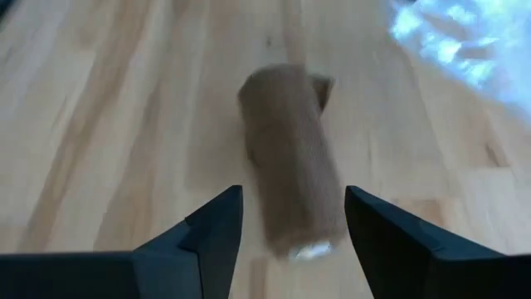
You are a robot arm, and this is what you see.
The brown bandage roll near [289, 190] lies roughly 1.7 cm from the fingertips.
